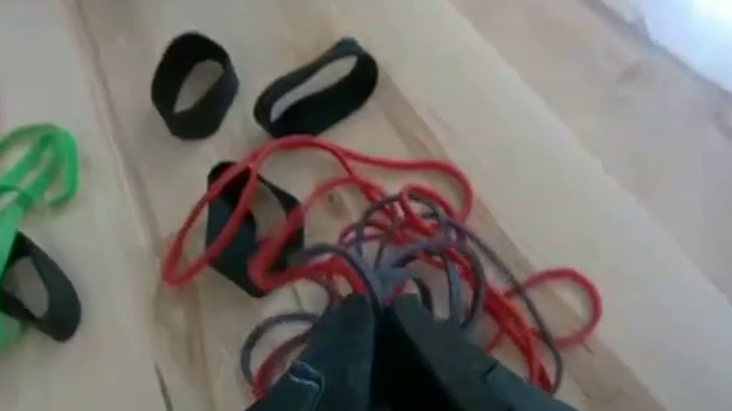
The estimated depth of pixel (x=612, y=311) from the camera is 17.0cm.
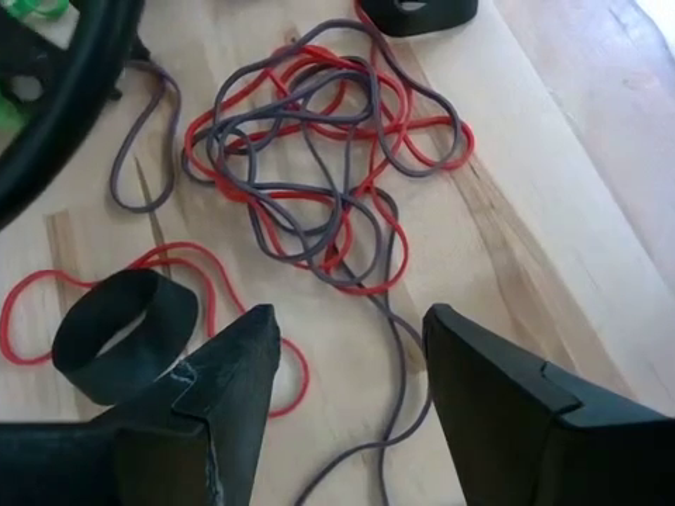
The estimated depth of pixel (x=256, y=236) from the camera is 17.8cm.
